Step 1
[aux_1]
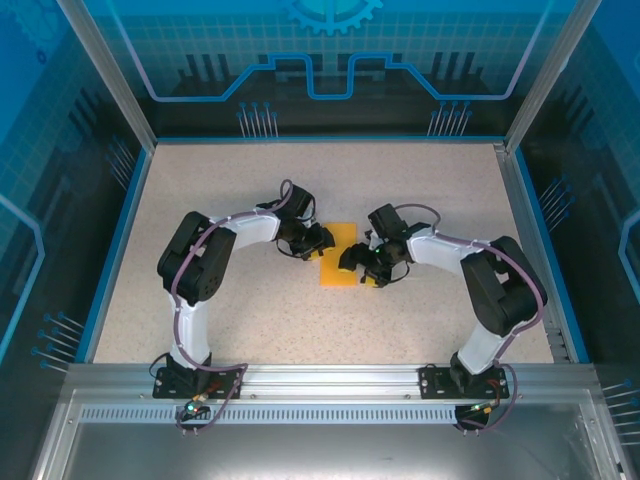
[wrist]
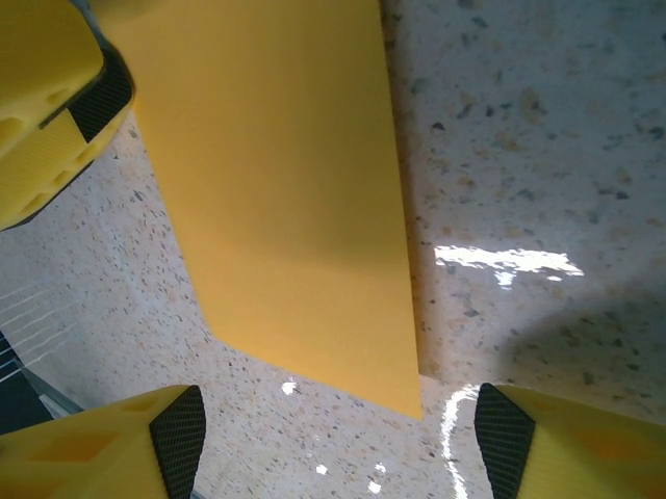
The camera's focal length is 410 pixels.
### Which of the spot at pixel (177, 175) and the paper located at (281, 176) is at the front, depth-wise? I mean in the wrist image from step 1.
the paper located at (281, 176)

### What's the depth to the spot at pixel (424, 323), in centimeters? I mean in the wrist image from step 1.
10.3 cm

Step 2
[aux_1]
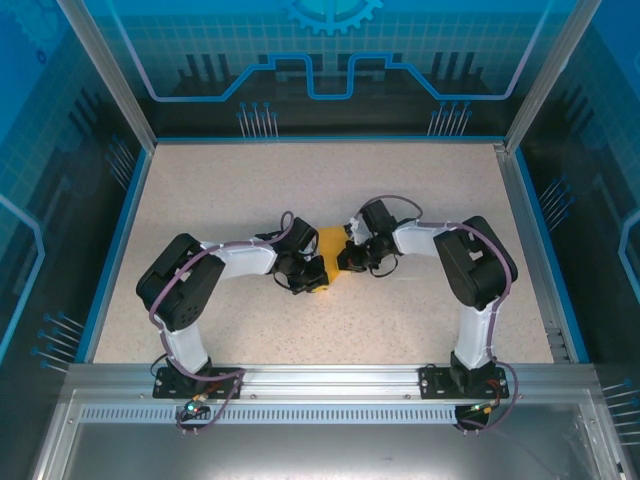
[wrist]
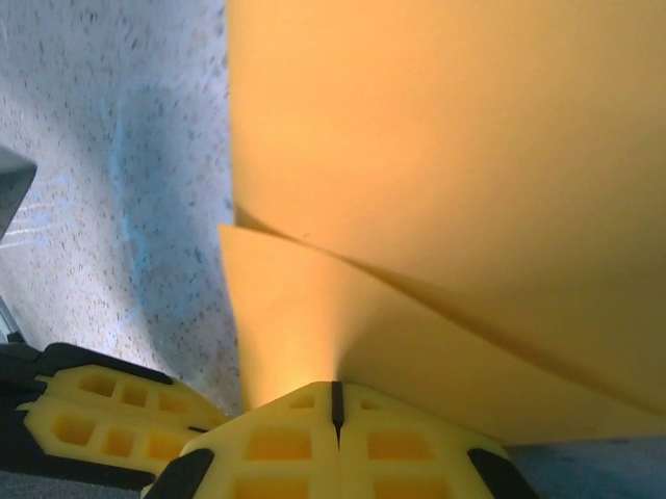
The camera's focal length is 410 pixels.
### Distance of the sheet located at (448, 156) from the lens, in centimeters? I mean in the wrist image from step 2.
6.4 cm

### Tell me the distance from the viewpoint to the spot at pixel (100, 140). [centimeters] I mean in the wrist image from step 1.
13.4 cm

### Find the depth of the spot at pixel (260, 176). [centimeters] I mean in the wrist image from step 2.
9.6 cm

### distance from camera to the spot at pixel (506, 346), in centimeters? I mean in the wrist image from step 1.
9.2 cm

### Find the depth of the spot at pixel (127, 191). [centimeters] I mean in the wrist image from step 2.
15.2 cm

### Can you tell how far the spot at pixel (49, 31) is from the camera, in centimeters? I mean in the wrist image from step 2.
16.7 cm

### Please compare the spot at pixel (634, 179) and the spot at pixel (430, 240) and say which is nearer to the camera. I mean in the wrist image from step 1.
the spot at pixel (634, 179)

